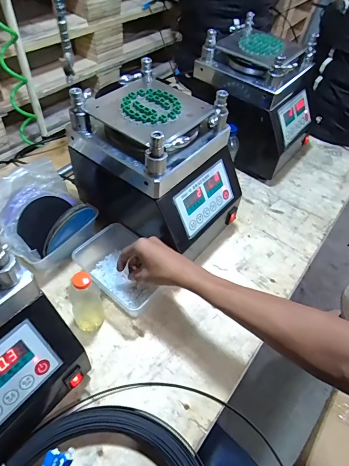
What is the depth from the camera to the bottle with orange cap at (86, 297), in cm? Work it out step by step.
Opposite edges: (80, 271), (92, 332)
Actual size across the line of sight ≈ 10.4 cm
Apparent size = √((92 − 80)² + (332 − 271)²) = 62 px
Focal length ≈ 320 px
Depth = focal length × actual size ÷ apparent size = 320 × 10.4 ÷ 62 = 53.7 cm
